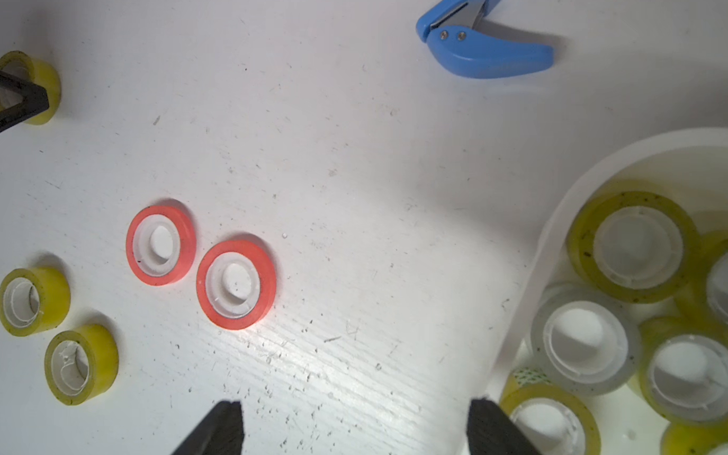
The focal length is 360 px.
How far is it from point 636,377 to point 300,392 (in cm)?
17.6

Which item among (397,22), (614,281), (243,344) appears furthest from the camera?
(243,344)

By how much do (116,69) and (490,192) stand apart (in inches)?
10.72

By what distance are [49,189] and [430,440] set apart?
31.9 cm

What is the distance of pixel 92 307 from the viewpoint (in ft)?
0.844

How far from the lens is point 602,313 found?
0.174m

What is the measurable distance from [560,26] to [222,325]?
254 millimetres

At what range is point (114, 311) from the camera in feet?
0.830

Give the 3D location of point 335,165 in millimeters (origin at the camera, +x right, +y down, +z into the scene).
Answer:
(-18, -36, 218)

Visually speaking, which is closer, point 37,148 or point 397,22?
point 397,22

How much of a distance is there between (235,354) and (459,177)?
0.577 feet

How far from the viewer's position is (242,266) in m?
0.224

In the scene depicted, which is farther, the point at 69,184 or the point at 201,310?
the point at 69,184

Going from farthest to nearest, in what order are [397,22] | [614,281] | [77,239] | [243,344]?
[77,239], [243,344], [397,22], [614,281]

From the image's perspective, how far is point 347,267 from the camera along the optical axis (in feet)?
0.712

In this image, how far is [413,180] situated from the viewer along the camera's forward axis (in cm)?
20.9

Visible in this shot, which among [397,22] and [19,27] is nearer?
[397,22]

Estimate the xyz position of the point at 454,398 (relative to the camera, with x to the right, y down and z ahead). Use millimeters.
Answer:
(50, 89, 205)

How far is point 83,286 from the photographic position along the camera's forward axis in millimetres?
259

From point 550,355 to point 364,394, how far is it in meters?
0.104

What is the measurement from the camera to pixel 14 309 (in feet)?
0.830

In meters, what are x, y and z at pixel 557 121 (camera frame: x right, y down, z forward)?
(0.103, -0.053, 0.193)

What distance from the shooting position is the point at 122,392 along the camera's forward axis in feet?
0.828
